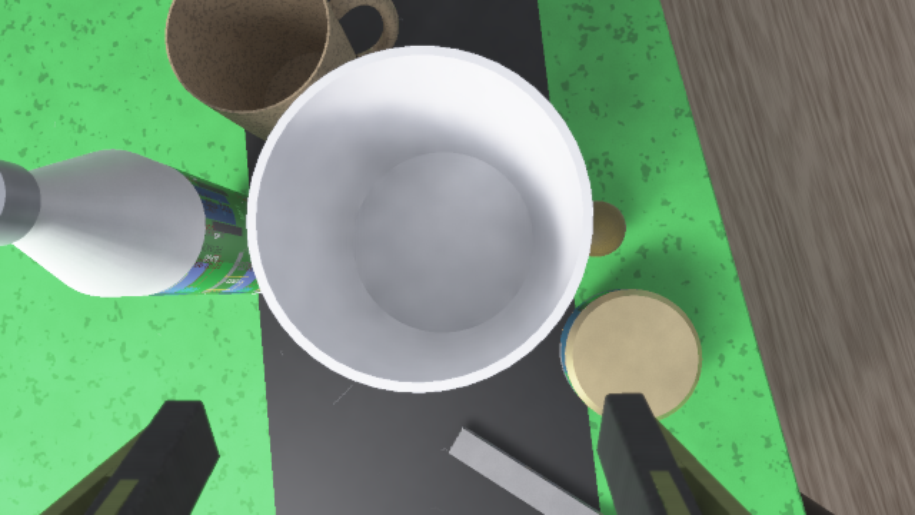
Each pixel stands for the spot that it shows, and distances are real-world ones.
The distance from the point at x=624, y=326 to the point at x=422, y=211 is 156 mm.
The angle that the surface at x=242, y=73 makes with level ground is 88°.
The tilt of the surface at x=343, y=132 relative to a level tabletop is 87°.
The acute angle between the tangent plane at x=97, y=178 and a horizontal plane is 64°.
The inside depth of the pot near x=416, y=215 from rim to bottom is 127 mm.
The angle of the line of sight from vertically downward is 5°.
